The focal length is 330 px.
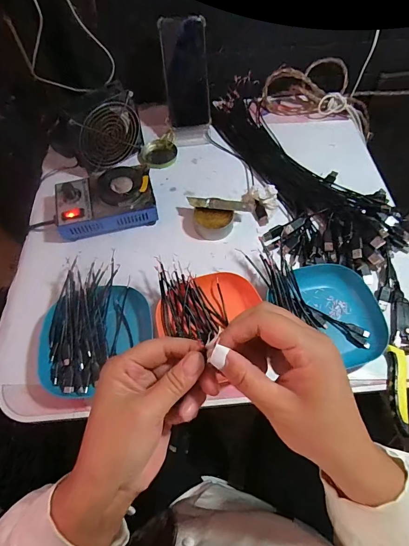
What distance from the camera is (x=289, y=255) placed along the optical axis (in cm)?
49.6

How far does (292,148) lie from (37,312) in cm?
51.1

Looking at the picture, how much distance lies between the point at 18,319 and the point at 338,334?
1.426ft

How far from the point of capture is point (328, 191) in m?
0.543

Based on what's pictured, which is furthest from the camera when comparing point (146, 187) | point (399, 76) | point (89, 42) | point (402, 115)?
point (402, 115)

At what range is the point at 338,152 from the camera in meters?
0.598

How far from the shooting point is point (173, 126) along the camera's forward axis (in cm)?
60.1

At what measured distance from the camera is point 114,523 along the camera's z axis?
0.238m

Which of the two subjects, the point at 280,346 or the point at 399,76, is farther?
the point at 399,76

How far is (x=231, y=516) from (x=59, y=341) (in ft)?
0.905

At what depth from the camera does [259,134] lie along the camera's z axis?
627 millimetres

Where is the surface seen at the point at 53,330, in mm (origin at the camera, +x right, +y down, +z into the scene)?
(-195, 74, 425)

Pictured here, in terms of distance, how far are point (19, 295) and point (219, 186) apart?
0.359 meters

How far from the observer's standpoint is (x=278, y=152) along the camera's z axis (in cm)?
61.0

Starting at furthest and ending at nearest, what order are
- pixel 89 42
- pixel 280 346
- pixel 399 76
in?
pixel 399 76, pixel 89 42, pixel 280 346

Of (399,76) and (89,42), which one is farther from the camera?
(399,76)

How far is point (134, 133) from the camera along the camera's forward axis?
57.9cm

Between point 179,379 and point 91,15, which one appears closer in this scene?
point 179,379

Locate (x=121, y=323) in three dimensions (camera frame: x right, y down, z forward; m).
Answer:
(-0.112, 0.068, 0.446)

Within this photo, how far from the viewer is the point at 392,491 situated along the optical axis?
0.717ft

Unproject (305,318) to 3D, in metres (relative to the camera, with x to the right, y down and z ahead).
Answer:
(0.135, 0.060, 0.441)

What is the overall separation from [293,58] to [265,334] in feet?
2.086

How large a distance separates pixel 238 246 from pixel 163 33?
1.180 ft
